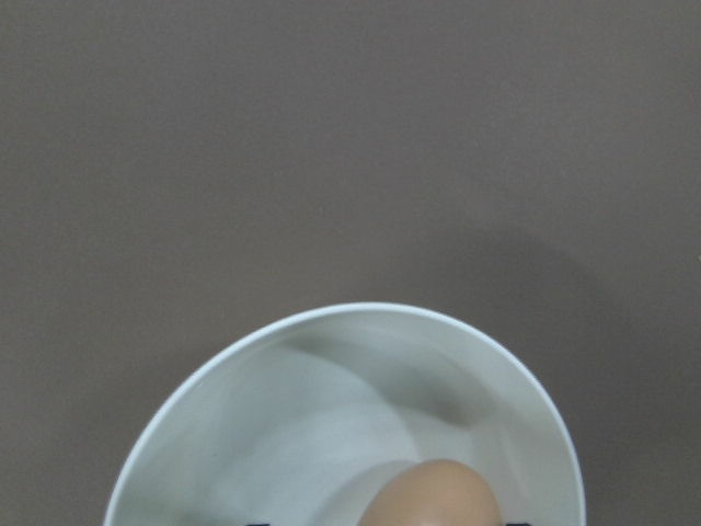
If you measured straight from the egg @ column 433, row 495 to pixel column 657, row 31 with a ruler, what would you get in inches? Digits only.
7

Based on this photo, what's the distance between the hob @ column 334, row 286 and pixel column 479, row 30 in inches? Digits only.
Not in this picture.

Which one is deeper in the image, pixel column 400, row 364 or the bowl @ column 352, row 311?
pixel column 400, row 364

